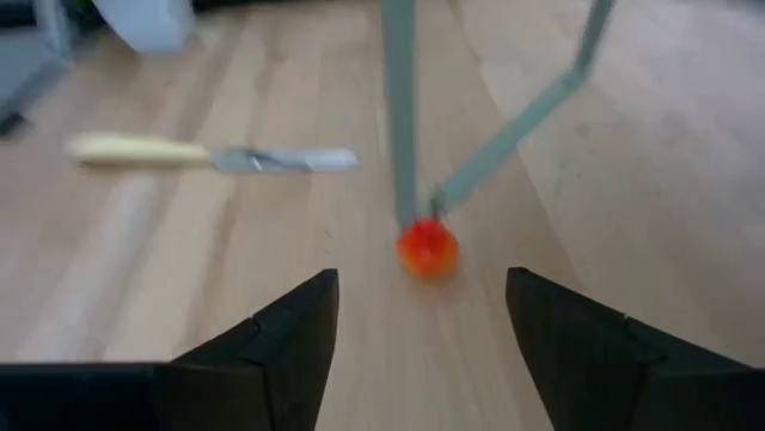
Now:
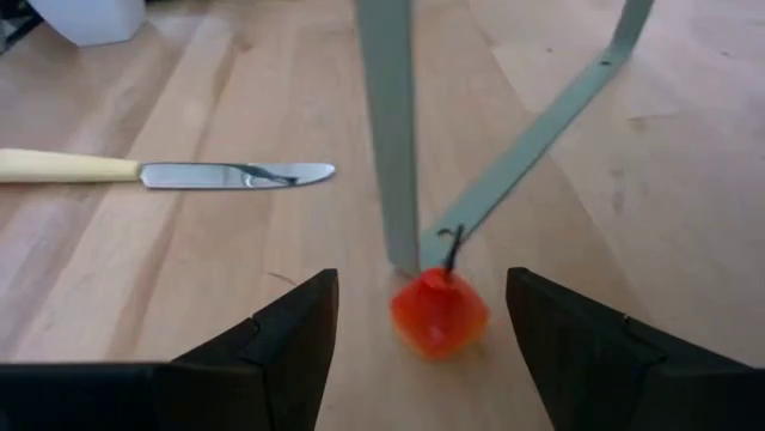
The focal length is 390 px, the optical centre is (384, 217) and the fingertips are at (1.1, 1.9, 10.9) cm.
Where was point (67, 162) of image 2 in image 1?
[153, 148]
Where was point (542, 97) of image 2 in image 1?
[514, 107]
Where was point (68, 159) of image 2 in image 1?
[154, 146]
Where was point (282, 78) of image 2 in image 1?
[312, 87]
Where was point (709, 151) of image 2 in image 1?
[631, 151]
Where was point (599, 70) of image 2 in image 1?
[560, 88]
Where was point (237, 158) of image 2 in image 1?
[282, 146]
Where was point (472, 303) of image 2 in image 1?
[450, 239]
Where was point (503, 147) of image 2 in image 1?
[482, 144]
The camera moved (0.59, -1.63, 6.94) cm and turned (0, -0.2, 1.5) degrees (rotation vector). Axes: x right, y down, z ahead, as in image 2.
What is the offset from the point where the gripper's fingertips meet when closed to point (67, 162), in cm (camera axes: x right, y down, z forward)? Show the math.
Match in image 1: (153, 148)
Lens distortion: small
Without the rotation = (153, 148) rotated by (0, 0.2, -1.5) degrees = (153, 154)
Disparity in x = 153 - 67 = 86 px
Pixels from centre = 153 - 384 = -231 px
Depth = (focal length * move right - pixels from centre * move ahead) / disparity = (390 * 0.59 - (-231) * 6.94) / 86 = (230.1 - (-1603.14)) / 86 = 1833.24 / 86 = 21.3 cm
Right of the camera ~ -17.5 cm
Down from the camera ~ -3.1 cm
From the fingertips = (right, down, depth) - fingertips = (-17.5, -3.1, 21.3) - (1.1, 1.9, 10.9) = (-18.6, -5.0, 10.4) cm
Between the fingers? no
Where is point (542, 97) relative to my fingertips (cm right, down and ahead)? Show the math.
Match in image 1: (514, 107)
Lens distortion: small
Without the rotation = (514, 107) rotated by (0, 0.2, -1.5) degrees = (513, 103)
Disparity in x = 513 - 542 = -29 px
Pixels from centre = 513 - 384 = 129 px
Depth = (focal length * move right - pixels from centre * move ahead) / disparity = (390 * 0.59 - 129 * 6.94) / (-29) = (230.1 - 895.26) / (-29) = -665.16 / (-29) = 22.9 cm
Right of the camera = (x - centre x) * depth / focal length = (542 - 384) * 22.9 / 390 = 9.3 cm
Down from the camera = (y - centre y) * depth / focal length = (97 - 217) * 22.9 / 390 = -7.0 cm
From the fingertips = (right, down, depth) - fingertips = (9.3, -7.0, 22.9) - (1.1, 1.9, 10.9) = (8.2, -8.9, 12.0) cm
Between the fingers? no
